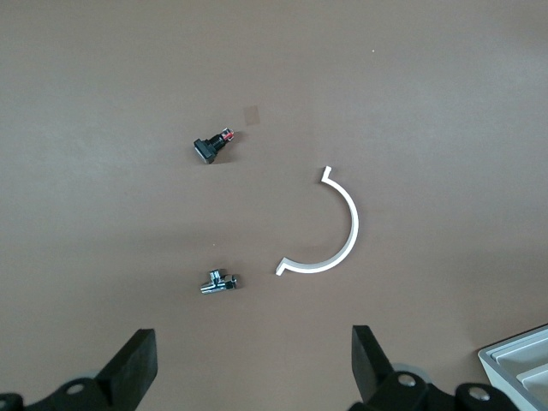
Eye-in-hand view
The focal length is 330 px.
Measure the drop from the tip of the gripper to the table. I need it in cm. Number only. 38.6
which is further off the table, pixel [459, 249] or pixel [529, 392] pixel [529, 392]
